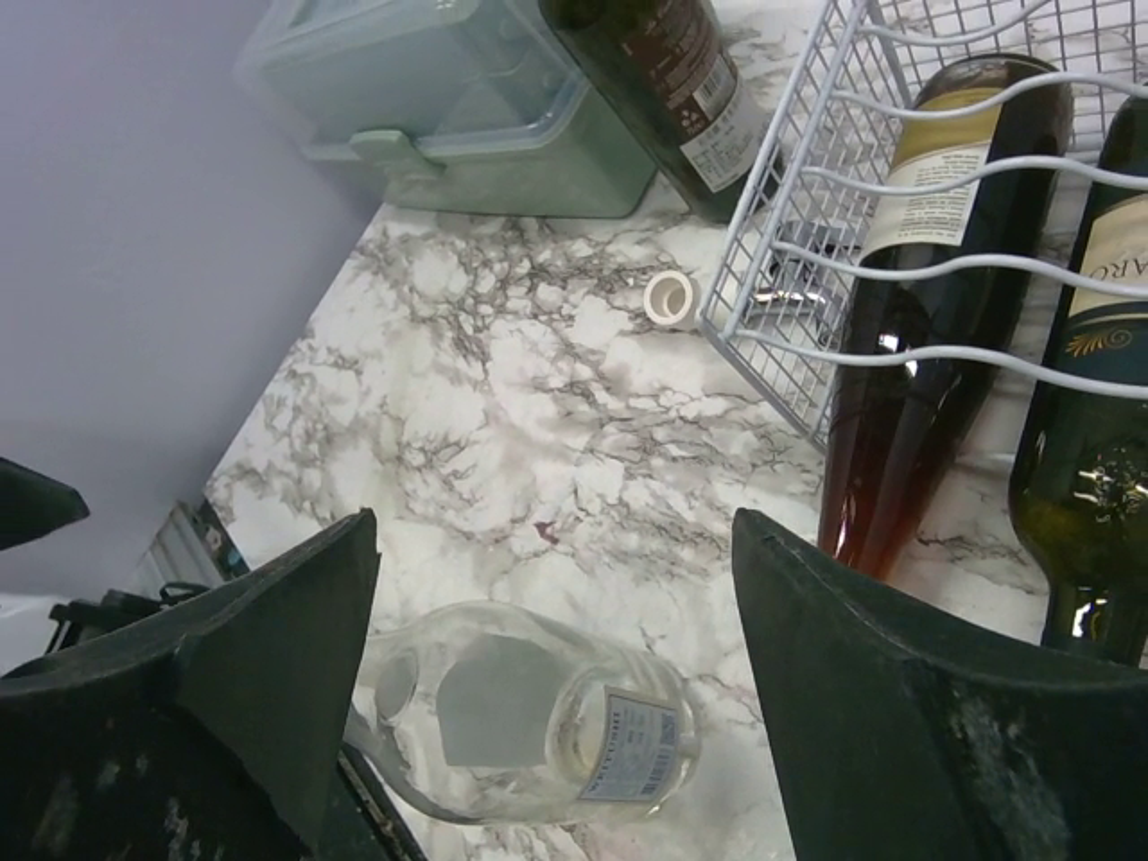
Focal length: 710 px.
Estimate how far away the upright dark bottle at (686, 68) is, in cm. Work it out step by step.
Real size ≈ 7.1 cm
Opposite edges: (622, 119), (722, 40)
Size in pixels = √((722 − 622)² + (119 − 40)²) = 127 px
Depth = focal length × real size ÷ size in pixels = 710 × 7.1 ÷ 127 = 39.7 cm
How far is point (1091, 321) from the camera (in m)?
0.259
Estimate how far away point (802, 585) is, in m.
0.101
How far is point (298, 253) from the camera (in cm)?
85.4
